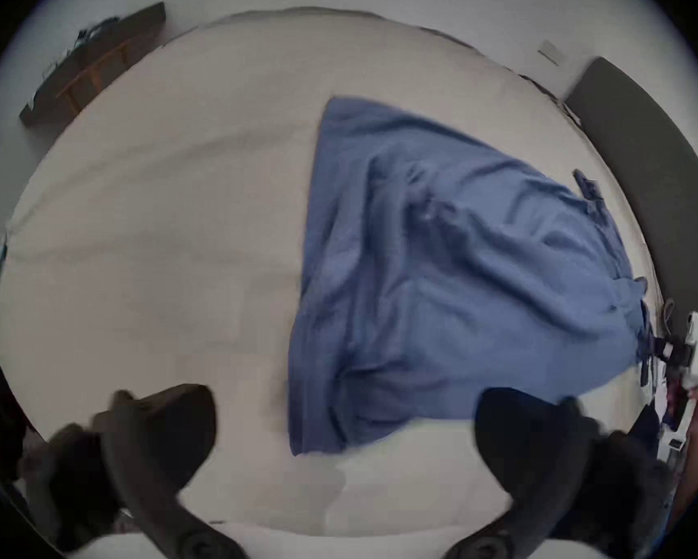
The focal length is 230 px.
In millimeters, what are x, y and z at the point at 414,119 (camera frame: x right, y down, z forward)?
(77, -186, 221)

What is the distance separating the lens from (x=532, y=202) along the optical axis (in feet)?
0.699

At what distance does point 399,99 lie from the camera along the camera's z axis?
242mm

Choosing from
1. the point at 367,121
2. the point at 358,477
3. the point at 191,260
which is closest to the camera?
the point at 358,477

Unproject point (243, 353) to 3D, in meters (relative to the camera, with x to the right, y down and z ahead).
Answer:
(-0.064, 0.046, 0.128)

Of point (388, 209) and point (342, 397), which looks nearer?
point (342, 397)

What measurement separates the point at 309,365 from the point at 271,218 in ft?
0.339

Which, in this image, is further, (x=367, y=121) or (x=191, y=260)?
(x=367, y=121)

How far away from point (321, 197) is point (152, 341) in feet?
0.537

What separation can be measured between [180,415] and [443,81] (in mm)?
536

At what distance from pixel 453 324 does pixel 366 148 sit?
170 mm

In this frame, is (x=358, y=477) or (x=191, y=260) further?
(x=191, y=260)

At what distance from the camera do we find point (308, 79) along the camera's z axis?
0.773 feet

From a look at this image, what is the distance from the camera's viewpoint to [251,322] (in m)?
0.134

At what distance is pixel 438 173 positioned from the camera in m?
0.193

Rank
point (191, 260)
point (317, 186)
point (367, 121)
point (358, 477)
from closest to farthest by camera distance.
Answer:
point (358, 477) < point (191, 260) < point (317, 186) < point (367, 121)

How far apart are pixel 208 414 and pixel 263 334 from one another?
0.070m

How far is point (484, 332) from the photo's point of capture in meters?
0.155

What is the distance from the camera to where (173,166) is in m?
0.161

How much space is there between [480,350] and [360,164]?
0.178m

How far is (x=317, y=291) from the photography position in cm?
14.2

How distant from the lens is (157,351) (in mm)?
117

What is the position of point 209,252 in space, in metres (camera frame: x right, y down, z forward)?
(-0.098, -0.018, 0.143)
